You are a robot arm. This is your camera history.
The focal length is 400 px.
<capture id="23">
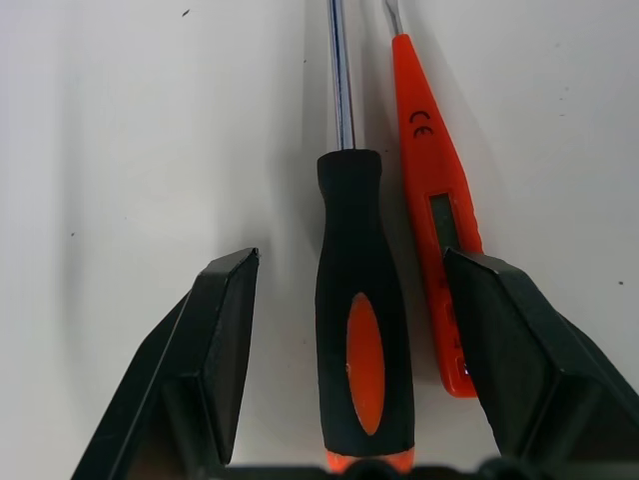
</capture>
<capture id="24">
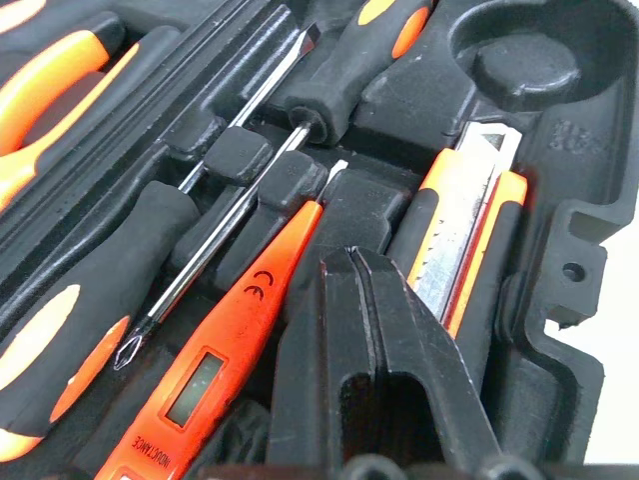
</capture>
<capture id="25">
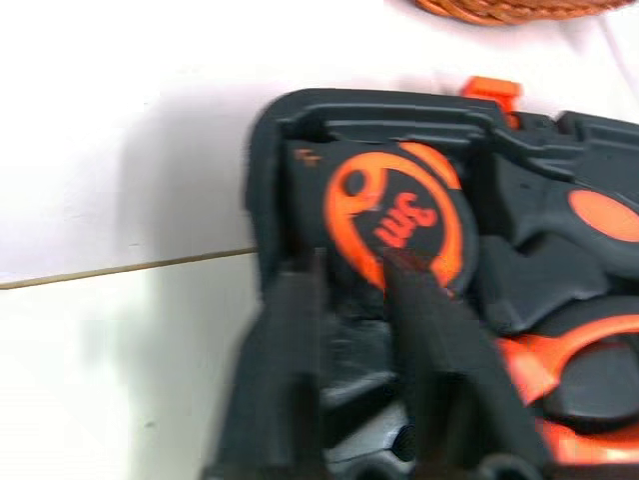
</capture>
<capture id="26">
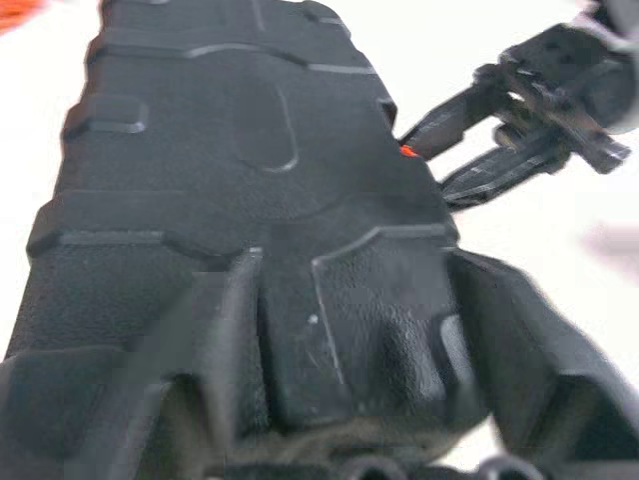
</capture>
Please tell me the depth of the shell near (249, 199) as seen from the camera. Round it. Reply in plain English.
Roughly 12 cm from the viewpoint.

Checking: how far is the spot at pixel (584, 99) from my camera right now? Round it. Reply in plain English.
Roughly 17 cm.

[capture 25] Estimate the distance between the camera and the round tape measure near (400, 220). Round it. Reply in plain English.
11 cm or so.

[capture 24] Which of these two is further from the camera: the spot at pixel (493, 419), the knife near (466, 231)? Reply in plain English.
It would be the knife near (466, 231).

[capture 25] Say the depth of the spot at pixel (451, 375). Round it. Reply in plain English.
I'd estimate 6 cm.

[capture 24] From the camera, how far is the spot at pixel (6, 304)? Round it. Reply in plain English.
10 cm, roughly.

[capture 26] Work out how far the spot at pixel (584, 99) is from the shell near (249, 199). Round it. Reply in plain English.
Straight line: 15 cm.

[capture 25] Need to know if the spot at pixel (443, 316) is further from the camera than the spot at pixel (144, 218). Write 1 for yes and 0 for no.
0

